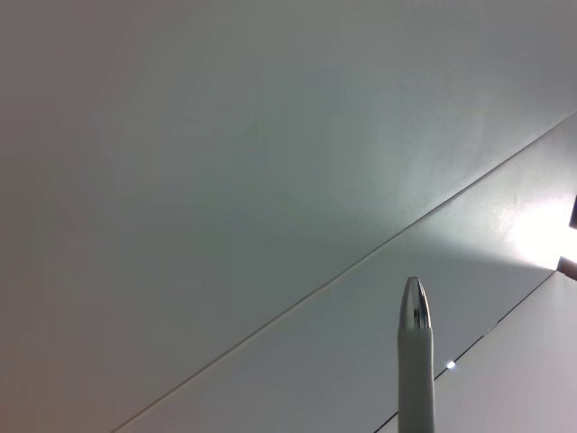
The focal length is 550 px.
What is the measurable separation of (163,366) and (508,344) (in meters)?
0.792

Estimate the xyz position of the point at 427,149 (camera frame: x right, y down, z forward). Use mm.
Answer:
(176, -84, 668)

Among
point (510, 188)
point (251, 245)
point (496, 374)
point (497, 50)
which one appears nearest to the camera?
point (251, 245)

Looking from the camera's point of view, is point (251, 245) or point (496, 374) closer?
point (251, 245)

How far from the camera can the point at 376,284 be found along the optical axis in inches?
28.63

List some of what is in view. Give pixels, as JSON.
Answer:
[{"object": "pen", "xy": [415, 362]}]

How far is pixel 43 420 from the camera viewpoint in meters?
0.465

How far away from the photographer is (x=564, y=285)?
1.218 meters

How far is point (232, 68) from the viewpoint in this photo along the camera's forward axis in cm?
42.8

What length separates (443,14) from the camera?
0.574 metres

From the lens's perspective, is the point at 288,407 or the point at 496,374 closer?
the point at 288,407

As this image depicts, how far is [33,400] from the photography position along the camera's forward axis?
1.473ft

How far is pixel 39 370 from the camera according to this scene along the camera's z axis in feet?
1.439

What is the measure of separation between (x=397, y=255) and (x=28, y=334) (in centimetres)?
46.7

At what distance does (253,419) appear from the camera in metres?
0.670

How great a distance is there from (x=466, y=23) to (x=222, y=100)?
12.86 inches

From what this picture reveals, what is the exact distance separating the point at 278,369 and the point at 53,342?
29.5cm

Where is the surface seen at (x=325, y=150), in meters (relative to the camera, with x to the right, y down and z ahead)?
(0.043, -0.068, 0.543)
